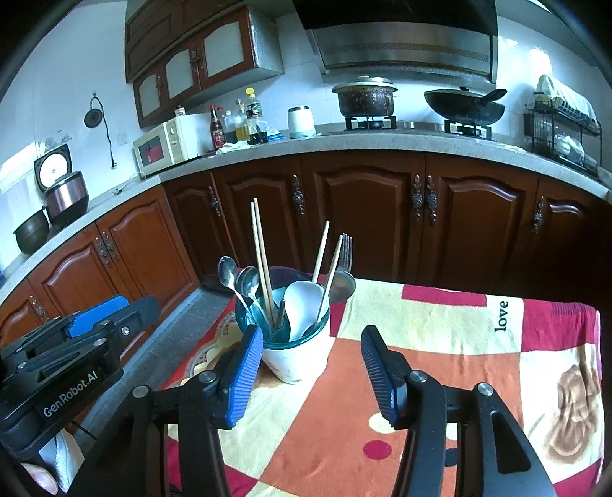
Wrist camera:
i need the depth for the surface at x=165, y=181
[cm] roughly 98.5 cm
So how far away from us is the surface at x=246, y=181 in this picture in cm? roughly 83.8 cm
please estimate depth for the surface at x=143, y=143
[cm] roughly 108.1 cm
